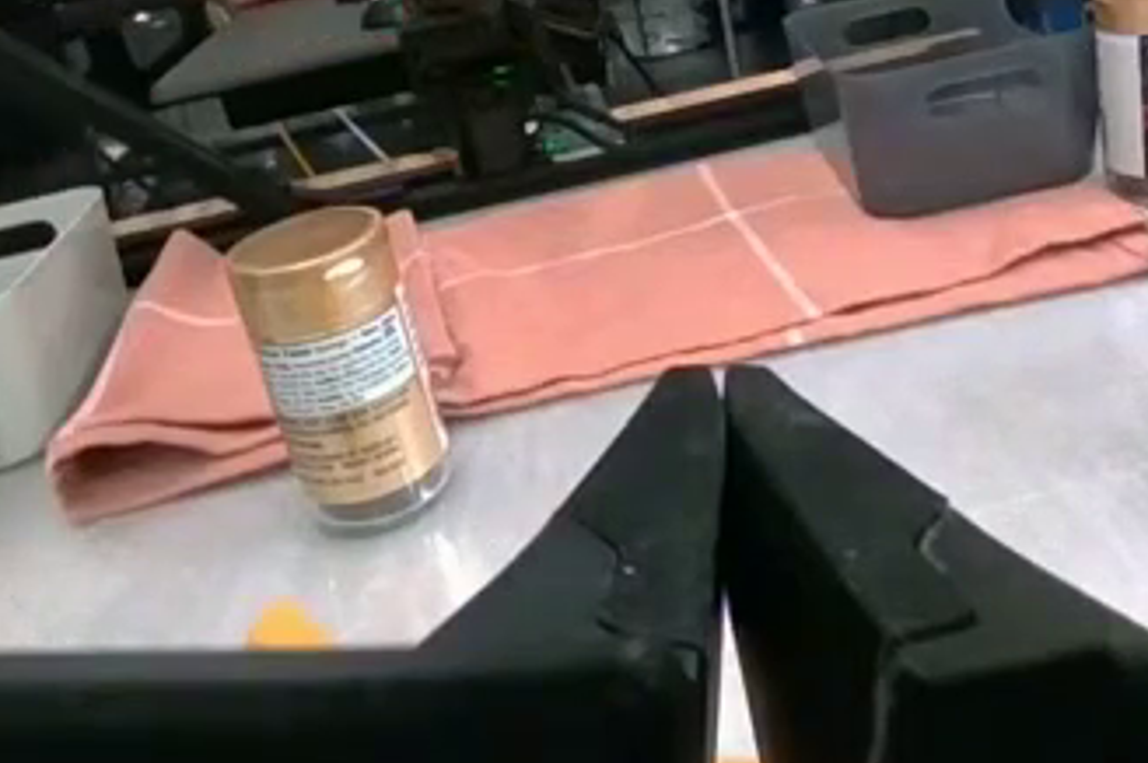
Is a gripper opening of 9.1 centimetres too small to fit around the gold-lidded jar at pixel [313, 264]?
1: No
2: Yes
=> 1
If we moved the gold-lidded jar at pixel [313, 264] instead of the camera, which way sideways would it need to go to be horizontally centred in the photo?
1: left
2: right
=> 2
